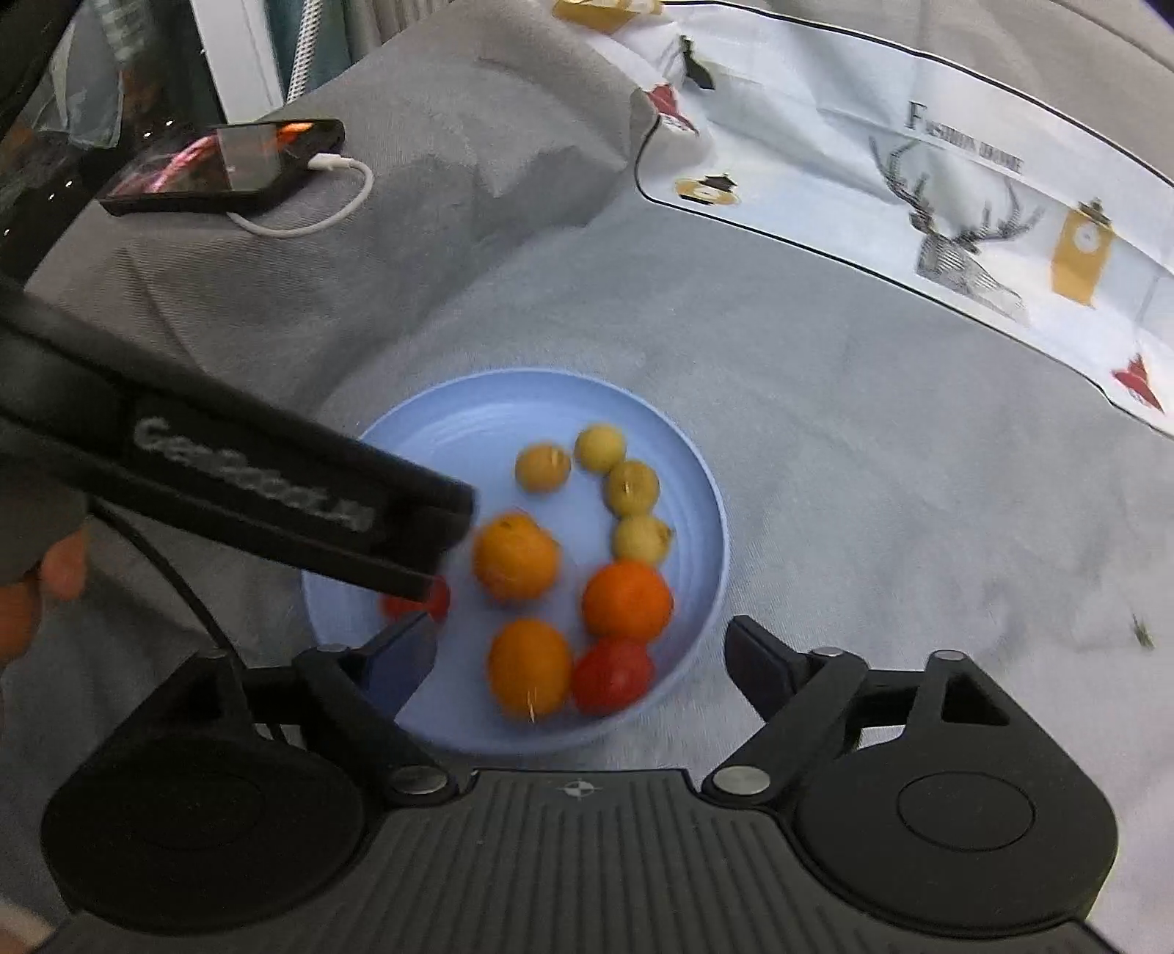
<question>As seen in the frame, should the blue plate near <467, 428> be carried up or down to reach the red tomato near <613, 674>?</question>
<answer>down</answer>
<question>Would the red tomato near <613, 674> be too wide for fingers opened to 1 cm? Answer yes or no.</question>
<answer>yes</answer>
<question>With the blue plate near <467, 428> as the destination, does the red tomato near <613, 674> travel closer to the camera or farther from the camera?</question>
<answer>farther</answer>
